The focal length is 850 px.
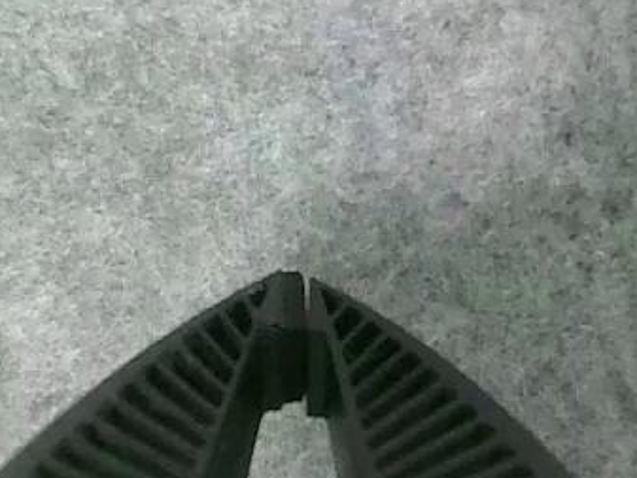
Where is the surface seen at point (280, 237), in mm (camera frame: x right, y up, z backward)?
(-6, 0, -136)

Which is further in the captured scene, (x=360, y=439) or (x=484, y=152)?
(x=484, y=152)

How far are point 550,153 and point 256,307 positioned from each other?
0.052 metres

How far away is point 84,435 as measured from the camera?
9.2 cm

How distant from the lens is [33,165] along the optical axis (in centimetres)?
14.1

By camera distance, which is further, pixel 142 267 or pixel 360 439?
pixel 142 267

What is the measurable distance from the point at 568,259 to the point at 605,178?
1.4 centimetres

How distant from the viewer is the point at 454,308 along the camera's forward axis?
133 mm

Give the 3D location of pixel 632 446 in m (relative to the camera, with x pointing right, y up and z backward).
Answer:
(0.047, -0.031, -0.130)

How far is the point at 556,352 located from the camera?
0.131 m

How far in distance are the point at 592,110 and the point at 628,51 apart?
0.036ft

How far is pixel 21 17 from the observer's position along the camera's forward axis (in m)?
0.142

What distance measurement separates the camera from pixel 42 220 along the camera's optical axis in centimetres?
14.1

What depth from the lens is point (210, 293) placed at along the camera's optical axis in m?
0.137

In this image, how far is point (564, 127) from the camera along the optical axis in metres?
0.131

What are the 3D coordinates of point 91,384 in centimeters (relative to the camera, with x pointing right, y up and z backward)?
(-3.5, -2.3, -13.8)

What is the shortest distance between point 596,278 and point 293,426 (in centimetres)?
5.2

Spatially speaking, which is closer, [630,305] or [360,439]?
[360,439]

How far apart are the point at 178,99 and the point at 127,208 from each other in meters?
0.020

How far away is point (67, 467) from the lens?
0.087 metres
